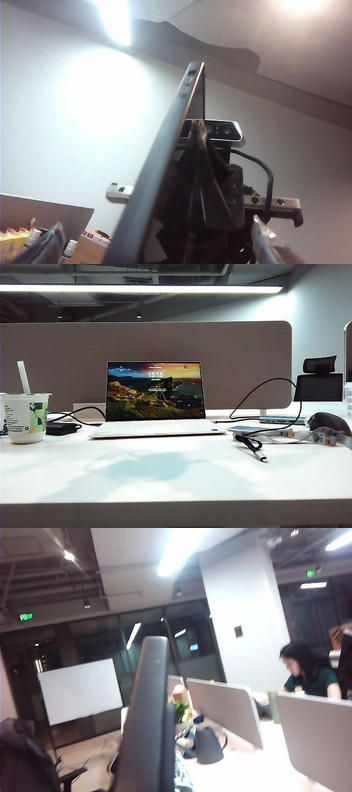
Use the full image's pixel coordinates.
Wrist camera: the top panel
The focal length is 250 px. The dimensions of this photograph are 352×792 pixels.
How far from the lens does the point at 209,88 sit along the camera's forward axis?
7.201ft

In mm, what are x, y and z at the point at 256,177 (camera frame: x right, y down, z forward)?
(623, 370, 2070)

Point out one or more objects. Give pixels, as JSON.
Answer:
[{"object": "black phone", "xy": [166, 165]}]

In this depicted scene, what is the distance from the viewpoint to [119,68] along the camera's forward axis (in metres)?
2.358

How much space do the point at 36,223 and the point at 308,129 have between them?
2030mm

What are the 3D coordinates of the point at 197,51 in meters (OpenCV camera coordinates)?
(0.151, -0.720, 2.213)

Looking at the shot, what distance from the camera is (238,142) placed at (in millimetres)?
262

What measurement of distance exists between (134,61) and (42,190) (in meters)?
1.401

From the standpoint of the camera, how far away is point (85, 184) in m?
2.139

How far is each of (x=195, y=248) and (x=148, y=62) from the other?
2308 millimetres

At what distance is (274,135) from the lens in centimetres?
209.7

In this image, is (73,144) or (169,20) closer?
(169,20)

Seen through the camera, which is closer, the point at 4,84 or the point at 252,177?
the point at 252,177

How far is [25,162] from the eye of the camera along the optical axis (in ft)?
7.085

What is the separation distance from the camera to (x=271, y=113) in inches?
84.32

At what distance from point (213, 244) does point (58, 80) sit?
246.8cm

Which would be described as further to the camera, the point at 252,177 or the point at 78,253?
the point at 252,177

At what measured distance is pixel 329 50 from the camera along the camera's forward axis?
158.8cm
